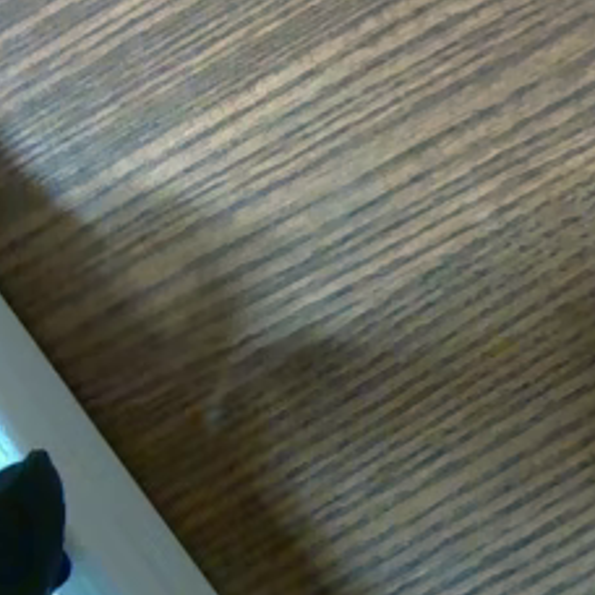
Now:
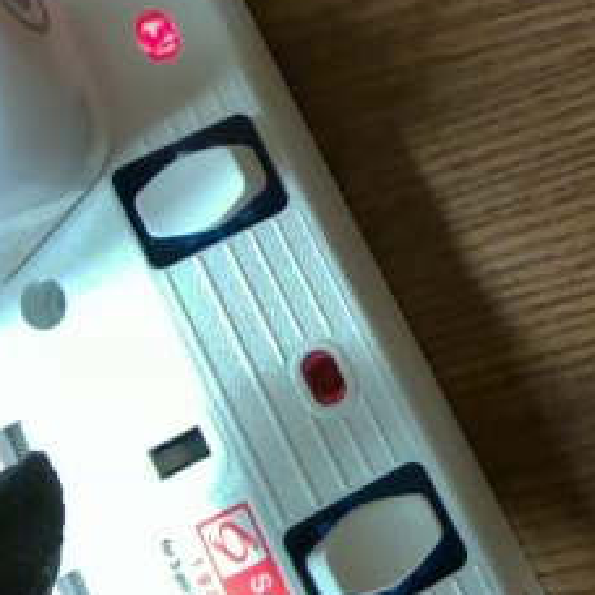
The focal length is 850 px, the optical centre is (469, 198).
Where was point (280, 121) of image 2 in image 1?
hidden
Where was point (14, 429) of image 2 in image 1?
out of view
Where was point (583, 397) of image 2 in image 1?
out of view
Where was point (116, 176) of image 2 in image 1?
out of view
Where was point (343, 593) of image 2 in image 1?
out of view
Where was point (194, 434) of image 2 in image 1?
out of view
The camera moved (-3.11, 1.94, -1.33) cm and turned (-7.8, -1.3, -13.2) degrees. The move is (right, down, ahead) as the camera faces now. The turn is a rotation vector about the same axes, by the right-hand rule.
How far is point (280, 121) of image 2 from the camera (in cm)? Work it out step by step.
Same point in image 1: hidden, so can't triangulate
Depth ~ 12.1 cm
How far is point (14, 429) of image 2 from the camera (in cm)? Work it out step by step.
Same point in image 1: out of view, so can't triangulate
Depth ~ 11.8 cm
